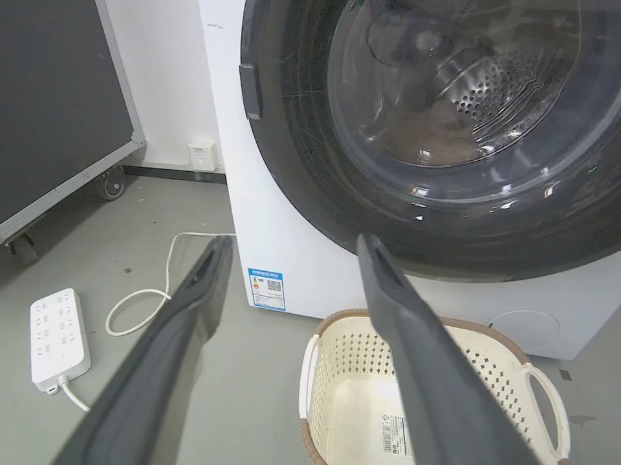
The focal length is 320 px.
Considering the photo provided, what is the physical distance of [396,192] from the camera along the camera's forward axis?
441 millimetres

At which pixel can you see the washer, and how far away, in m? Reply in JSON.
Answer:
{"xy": [275, 227], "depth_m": 0.524}

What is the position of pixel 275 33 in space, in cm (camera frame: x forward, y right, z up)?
(33.5, -3.8, 21.7)

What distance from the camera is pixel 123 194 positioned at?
3.778ft

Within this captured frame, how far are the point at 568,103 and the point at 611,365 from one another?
0.54 m

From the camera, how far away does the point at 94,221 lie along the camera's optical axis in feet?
3.31

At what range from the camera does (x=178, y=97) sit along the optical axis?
3.373 ft

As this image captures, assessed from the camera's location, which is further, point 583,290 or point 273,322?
point 273,322

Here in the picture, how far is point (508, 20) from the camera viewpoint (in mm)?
332

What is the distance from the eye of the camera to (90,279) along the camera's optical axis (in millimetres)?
793

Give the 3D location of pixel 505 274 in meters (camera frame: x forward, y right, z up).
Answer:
(0.417, 0.255, -0.056)

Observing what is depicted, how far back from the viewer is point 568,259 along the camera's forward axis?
38.4 centimetres

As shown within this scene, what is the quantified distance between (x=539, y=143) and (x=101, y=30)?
1.16 metres

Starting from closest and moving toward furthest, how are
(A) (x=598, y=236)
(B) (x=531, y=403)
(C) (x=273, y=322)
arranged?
(A) (x=598, y=236) < (B) (x=531, y=403) < (C) (x=273, y=322)

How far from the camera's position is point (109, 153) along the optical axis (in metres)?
1.00

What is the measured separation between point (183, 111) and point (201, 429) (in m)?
0.95

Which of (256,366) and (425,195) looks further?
(256,366)

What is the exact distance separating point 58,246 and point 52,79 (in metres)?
0.47
